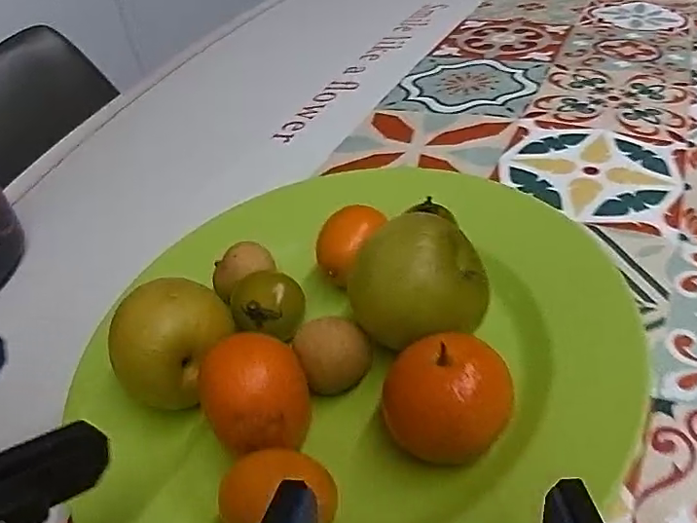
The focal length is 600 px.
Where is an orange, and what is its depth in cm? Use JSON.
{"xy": [451, 386], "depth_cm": 17.2}
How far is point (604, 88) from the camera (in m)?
0.364
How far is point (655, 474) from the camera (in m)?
0.183
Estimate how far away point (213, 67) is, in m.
0.491
